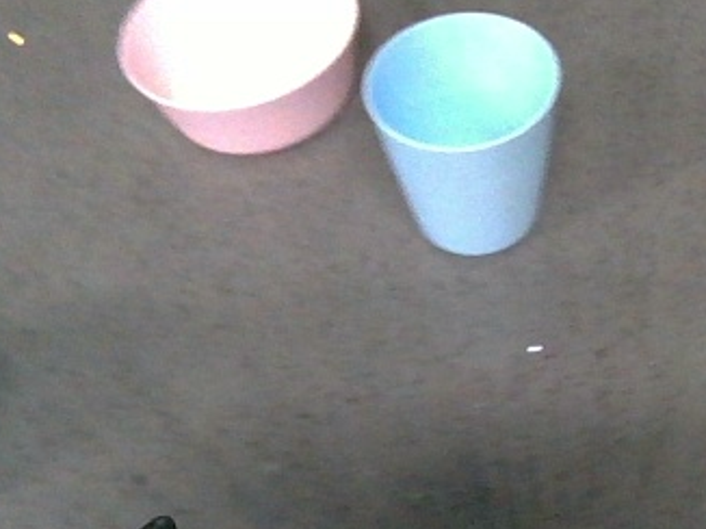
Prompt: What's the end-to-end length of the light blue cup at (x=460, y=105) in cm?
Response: Around 10.1cm.

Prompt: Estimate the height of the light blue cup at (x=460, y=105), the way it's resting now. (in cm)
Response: Around 8.4cm.

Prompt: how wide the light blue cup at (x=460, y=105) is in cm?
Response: Around 6.6cm.

